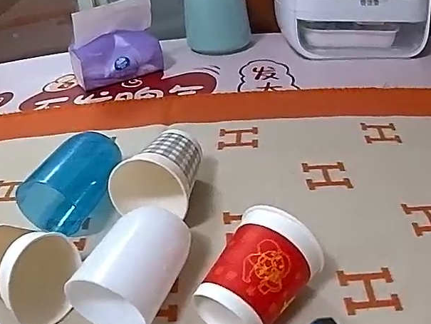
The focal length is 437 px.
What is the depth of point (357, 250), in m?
0.334
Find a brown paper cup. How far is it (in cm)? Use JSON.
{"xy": [28, 270], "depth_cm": 30.0}
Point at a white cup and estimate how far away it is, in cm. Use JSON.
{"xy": [134, 272], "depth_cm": 28.9}
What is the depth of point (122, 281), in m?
0.282
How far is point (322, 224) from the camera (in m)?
0.363
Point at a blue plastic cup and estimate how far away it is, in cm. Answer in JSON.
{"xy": [68, 183], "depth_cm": 37.8}
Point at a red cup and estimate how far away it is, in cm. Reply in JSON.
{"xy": [259, 274], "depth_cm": 26.5}
